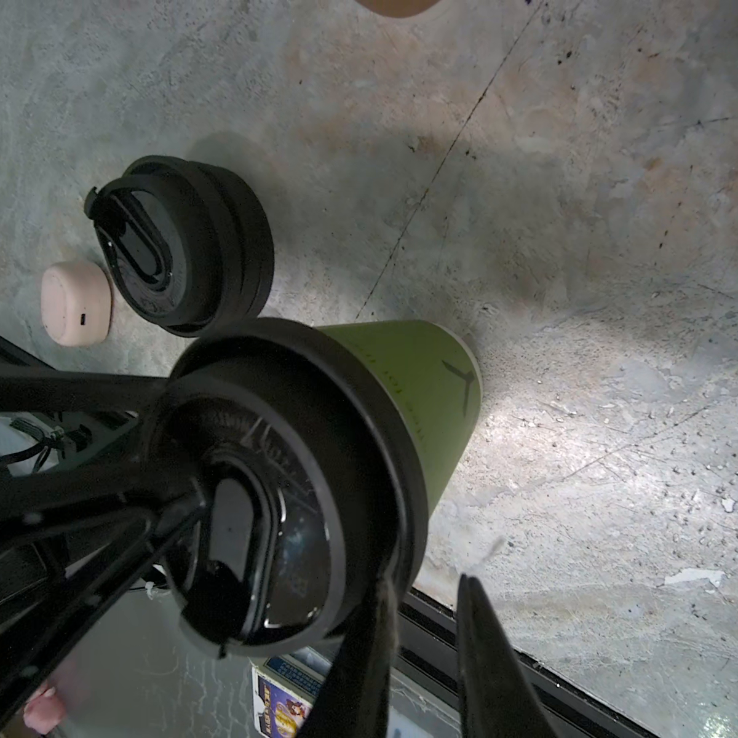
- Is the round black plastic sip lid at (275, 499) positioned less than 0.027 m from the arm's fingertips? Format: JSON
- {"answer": false}
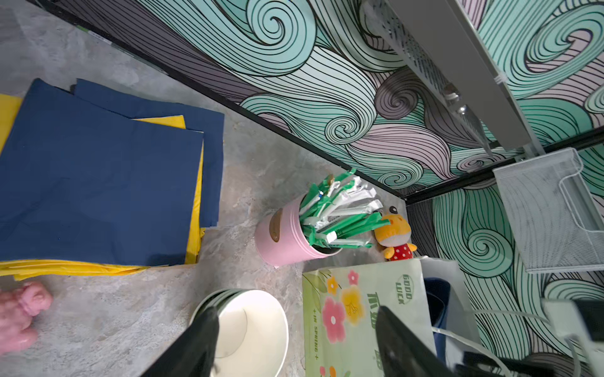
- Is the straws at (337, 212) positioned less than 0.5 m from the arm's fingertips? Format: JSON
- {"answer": true}
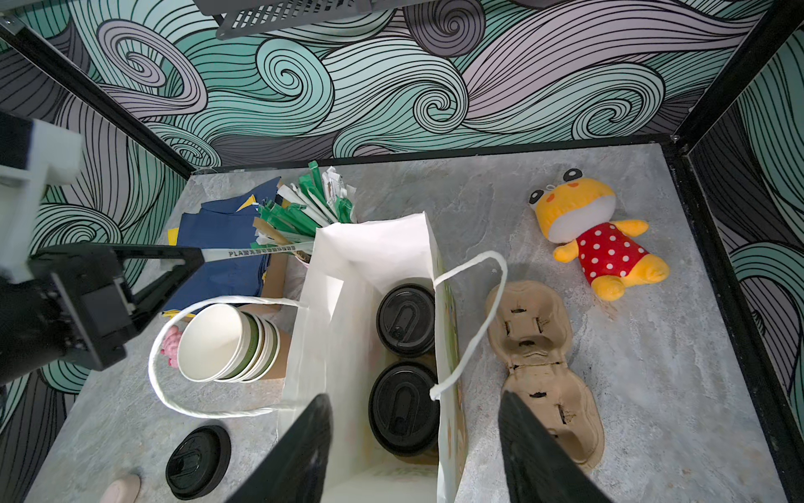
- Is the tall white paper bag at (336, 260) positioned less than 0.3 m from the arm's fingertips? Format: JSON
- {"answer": true}
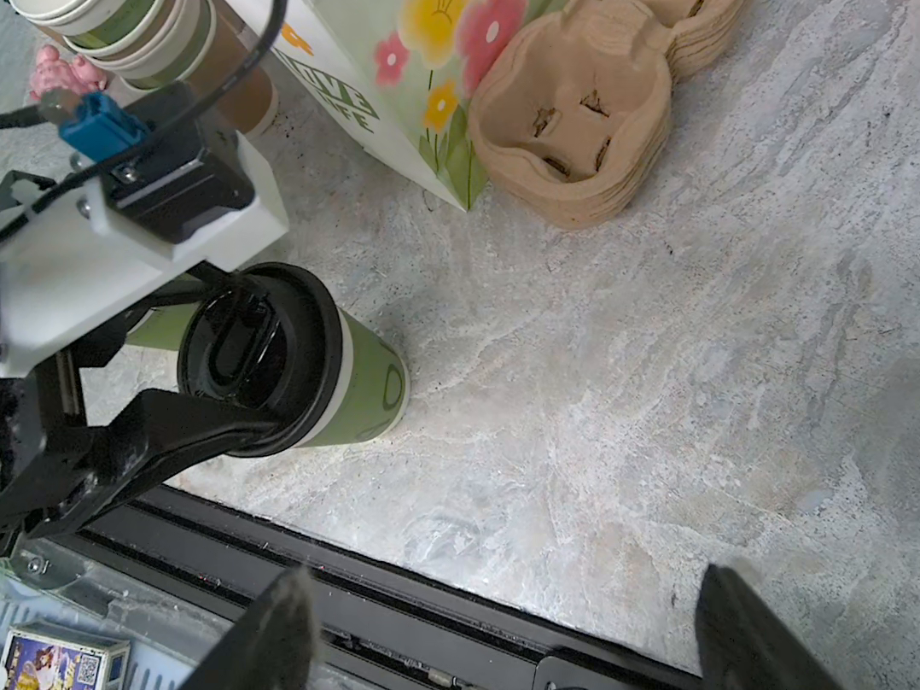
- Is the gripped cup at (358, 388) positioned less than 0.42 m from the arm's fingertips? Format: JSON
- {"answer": true}
